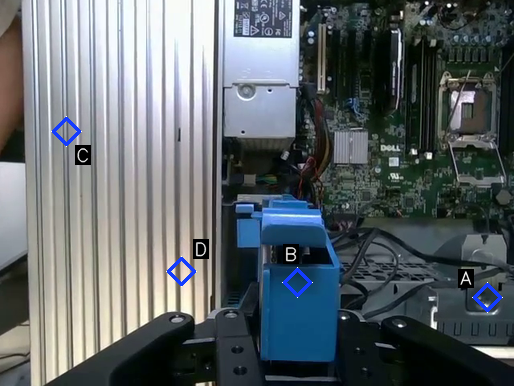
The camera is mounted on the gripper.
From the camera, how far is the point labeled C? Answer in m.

0.439 m

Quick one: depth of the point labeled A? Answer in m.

0.347 m

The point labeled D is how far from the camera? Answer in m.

0.440 m

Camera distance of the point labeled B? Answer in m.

0.100 m

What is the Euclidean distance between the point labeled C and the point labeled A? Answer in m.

0.563 m

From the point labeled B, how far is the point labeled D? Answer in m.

0.368 m

